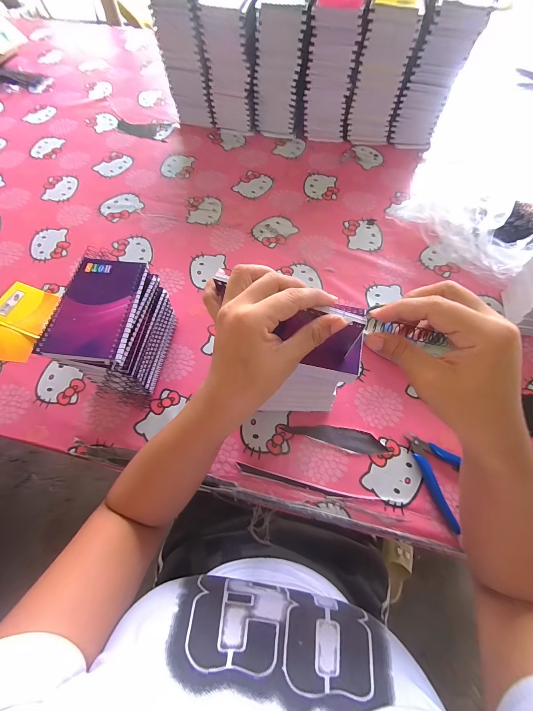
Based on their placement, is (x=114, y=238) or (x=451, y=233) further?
(x=114, y=238)

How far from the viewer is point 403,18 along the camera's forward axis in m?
0.488

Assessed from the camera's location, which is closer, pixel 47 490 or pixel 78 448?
pixel 78 448

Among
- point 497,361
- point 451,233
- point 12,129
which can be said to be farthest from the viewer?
point 12,129

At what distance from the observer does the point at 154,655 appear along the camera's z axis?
177 millimetres

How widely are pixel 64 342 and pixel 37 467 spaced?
4.150 ft

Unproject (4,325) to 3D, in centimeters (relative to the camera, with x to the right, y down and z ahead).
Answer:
(-43.9, -5.0, 48.3)

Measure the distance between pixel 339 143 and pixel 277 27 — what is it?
0.239 metres

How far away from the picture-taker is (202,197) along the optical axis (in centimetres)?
60.2

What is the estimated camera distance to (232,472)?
0.385m

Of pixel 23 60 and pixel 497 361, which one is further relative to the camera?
pixel 23 60

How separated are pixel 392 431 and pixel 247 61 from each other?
0.744 metres

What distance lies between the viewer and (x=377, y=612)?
41.2 centimetres

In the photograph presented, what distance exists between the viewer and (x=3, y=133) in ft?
2.276

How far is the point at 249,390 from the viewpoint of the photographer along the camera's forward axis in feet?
0.685

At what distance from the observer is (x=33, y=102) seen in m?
0.748

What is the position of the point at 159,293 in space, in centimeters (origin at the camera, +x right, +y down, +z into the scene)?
(-14.5, -8.4, 39.2)

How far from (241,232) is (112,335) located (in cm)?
35.4

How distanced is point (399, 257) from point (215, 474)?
484 millimetres

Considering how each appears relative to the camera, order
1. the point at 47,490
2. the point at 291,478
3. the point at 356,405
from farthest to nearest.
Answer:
1. the point at 47,490
2. the point at 356,405
3. the point at 291,478

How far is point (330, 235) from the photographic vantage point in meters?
0.556

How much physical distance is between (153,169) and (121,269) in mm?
426

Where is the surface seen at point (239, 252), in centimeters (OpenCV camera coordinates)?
(-5.0, -19.3, 53.9)
